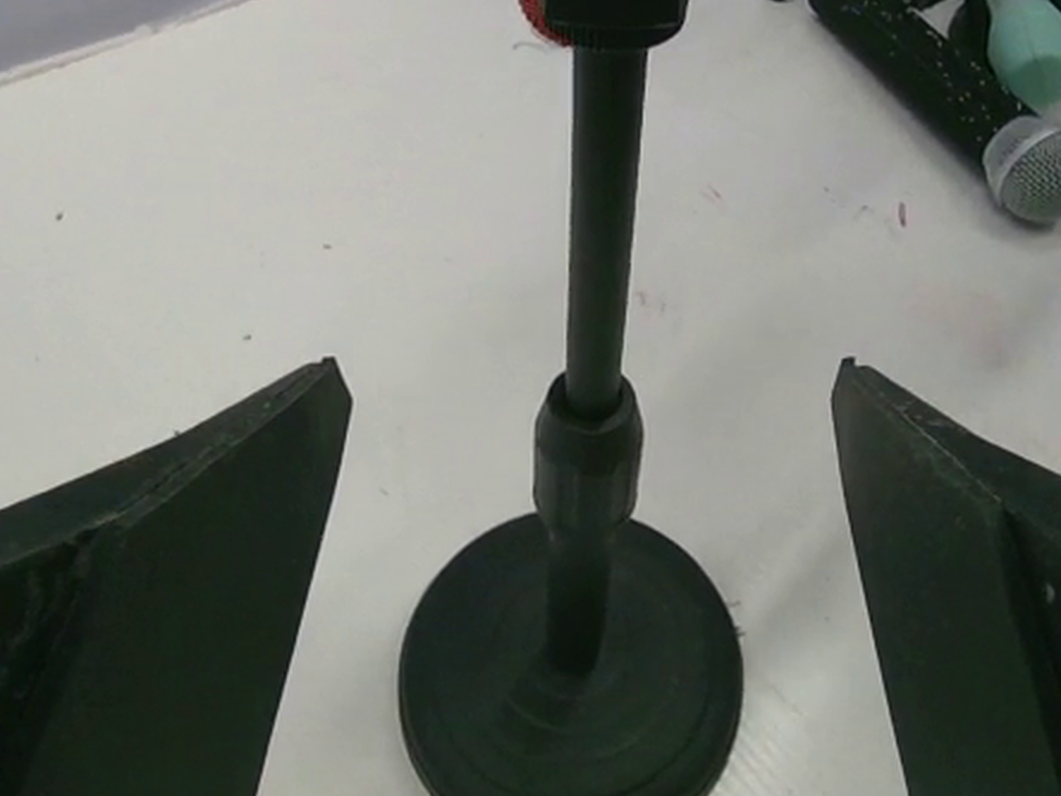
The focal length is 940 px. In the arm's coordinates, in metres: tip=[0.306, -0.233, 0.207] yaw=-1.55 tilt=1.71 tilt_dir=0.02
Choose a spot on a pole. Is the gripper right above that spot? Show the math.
Pole: pixel (603, 240)
Going straight down, the gripper lands at: (579, 788)
Gap right in the picture ≈ 0.002 m
Gap up in the picture ≈ 0.023 m
Picture right, in the arm's axes = (cos(yaw), sin(yaw)) = (cos(-1.55), sin(-1.55)) = (0.021, -1.000)
Picture up, in the arm's axes = (-sin(yaw), cos(yaw)) = (1.000, 0.021)
Move = gap right × picture right + gap up × picture up = 0.002 × (0.021, -1.000) + 0.023 × (1.000, 0.021) = (0.023, -0.002) m
Target = tip + move = (0.306, -0.233) + (0.023, -0.002) = (0.329, -0.235) m
Length of the move = √(0.023² + (-0.002)²) = 0.023 m
Lined up (within 0.02 m)? 0.023 ≥ 0.02, so no
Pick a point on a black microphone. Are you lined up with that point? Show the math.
Black microphone: pixel (921, 75)
Going straight down, the gripper lands at: (579, 788)
Gap right in the picture ≈ 0.178 m
Gap up in the picture ≈ 0.360 m
Picture right, in the arm's axes = (cos(yaw), sin(yaw)) = (cos(-1.55), sin(-1.55)) = (0.021, -1.000)
Picture up, in the arm's axes = (-sin(yaw), cos(yaw)) = (1.000, 0.021)
Move = gap right × picture right + gap up × picture up = 0.178 × (0.021, -1.000) + 0.360 × (1.000, 0.021) = (0.364, -0.170) m
Target = tip + move = (0.306, -0.233) + (0.364, -0.170) = (0.670, -0.403) m
Length of the move = √(0.364² + (-0.170)²) = 0.402 m
Lined up (within 0.02 m)? 0.402 ≥ 0.02, so no
